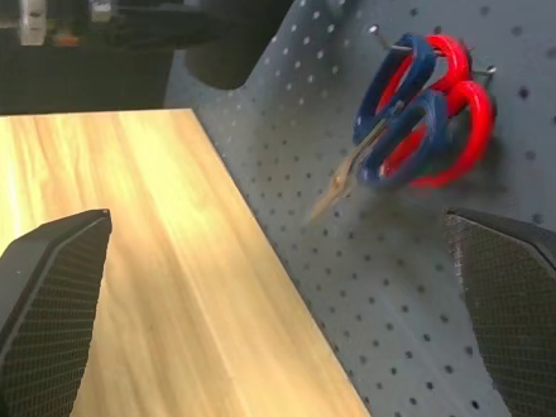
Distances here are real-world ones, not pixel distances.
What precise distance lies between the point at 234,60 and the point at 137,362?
0.251 metres

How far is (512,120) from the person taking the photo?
27.8cm

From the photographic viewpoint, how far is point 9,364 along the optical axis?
59 millimetres

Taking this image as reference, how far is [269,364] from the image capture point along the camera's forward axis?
1.400 feet

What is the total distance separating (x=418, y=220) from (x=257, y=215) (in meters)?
0.232

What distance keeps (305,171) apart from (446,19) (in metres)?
0.188

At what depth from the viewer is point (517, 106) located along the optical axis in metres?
0.274

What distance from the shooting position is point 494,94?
0.284 metres

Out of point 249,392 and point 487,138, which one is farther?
point 249,392

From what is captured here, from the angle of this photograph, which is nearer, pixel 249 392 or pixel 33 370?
pixel 33 370

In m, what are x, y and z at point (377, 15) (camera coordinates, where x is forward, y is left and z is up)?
(0.352, -0.070, 0.136)

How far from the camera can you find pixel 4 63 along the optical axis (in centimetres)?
79.4

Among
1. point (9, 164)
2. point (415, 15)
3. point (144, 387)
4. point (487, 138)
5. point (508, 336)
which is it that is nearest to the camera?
point (508, 336)

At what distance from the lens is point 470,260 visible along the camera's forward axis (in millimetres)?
99

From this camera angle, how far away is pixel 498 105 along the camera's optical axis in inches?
11.14

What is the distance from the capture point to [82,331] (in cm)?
8.4

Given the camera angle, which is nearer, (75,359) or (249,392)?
(75,359)

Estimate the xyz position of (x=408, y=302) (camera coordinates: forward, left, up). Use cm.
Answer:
(36.8, -9.1, -6.6)

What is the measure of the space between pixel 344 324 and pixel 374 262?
0.075 m

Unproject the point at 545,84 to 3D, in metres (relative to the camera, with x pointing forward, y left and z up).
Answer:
(0.261, -0.133, 0.063)

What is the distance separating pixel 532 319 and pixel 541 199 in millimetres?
214

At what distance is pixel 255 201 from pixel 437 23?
0.935 ft

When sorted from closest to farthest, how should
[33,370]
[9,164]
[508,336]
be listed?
1. [33,370]
2. [508,336]
3. [9,164]
